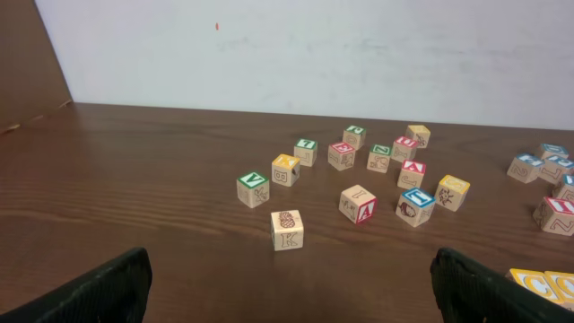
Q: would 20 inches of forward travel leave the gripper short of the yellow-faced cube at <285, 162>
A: no
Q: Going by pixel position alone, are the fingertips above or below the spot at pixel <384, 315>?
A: above
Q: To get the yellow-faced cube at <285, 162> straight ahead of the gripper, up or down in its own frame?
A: down
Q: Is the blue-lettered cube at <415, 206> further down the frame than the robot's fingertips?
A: no
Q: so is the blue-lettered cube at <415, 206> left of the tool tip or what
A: no
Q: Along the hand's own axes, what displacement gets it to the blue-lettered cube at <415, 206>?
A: right 5.7 inches, down 4.7 inches and forward 8.1 inches
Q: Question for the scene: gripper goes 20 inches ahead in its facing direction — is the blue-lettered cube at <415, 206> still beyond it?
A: no
